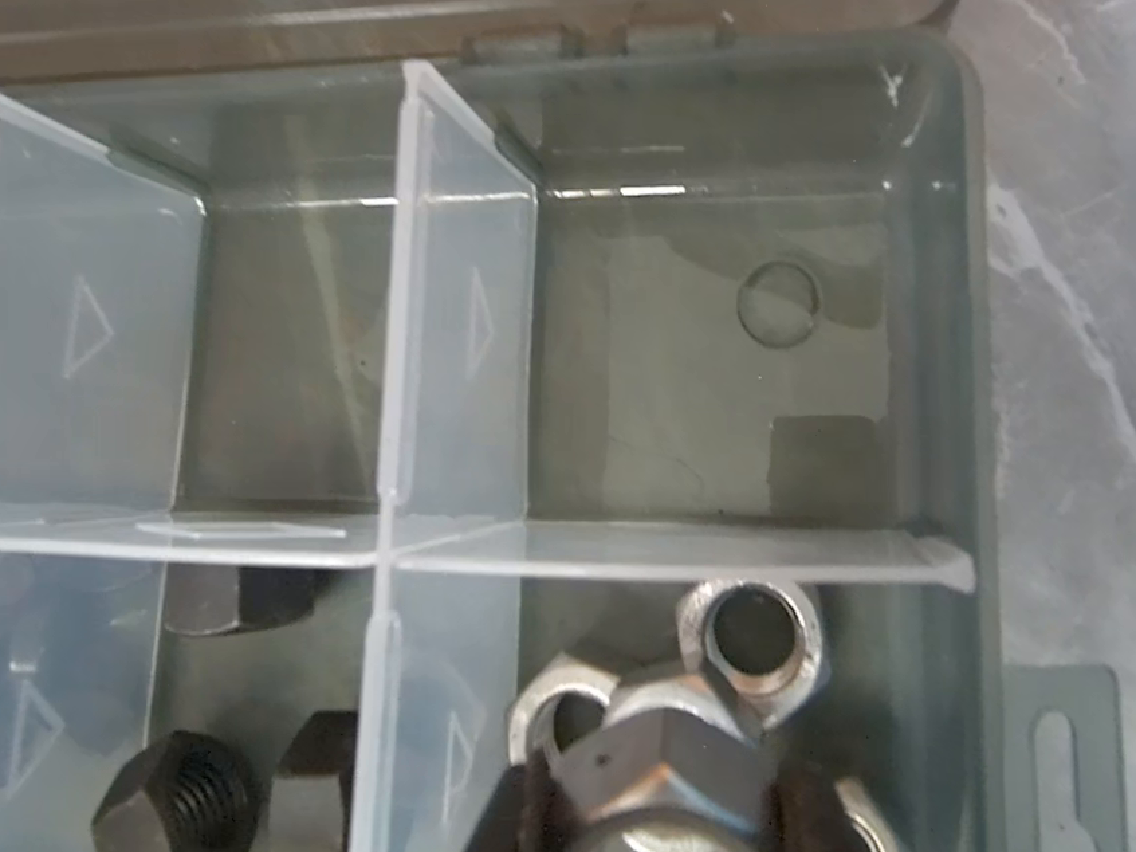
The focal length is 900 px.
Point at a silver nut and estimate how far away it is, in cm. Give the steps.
Position in the image: (778, 691)
Edge pixels: (680, 653), (826, 653)
Apparent span = 826 − 680 = 146 px
Real span ≈ 2.4 cm
Distance from the camera = focal length × real span / apparent span = 900 × 2.4 / 146 = 14.8 cm
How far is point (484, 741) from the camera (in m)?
0.14
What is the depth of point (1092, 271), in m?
0.16
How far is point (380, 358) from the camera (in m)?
0.18
